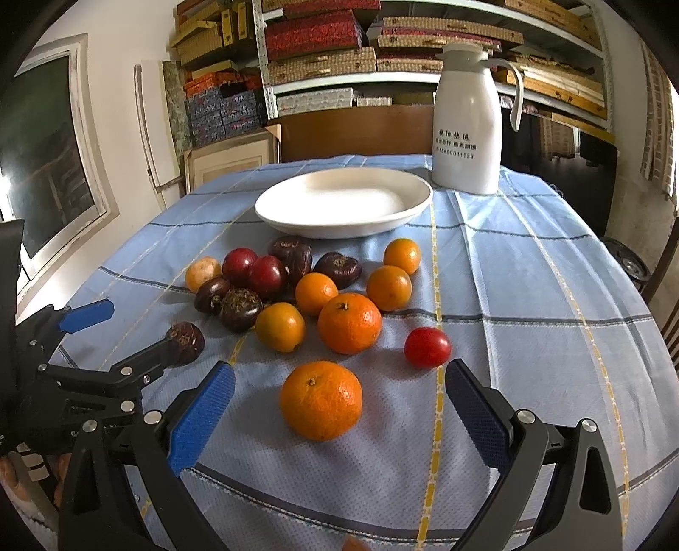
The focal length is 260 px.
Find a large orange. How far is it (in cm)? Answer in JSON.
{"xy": [321, 399], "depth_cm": 12.3}
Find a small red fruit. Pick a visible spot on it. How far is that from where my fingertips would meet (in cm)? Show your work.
Where the fingertips would meet: pixel (343, 360), depth ≈ 12.9 cm
Small red fruit: pixel (426, 347), depth ≈ 16.1 cm
Forward = object depth - fingertip depth = 16.1 - 12.9 = 3.2 cm
Right of the fingertips ≈ 5.4 cm
Down from the fingertips ≈ 0.1 cm
Straight-line distance = sqrt(forward^2 + right^2 + down^2) = sqrt(3.2^2 + 5.4^2 + 0.1^2) = 6.3 cm
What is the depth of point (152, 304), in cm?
25.9
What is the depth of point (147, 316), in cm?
24.1
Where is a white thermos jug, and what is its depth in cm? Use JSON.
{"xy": [467, 123], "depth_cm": 34.5}
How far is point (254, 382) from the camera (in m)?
0.174
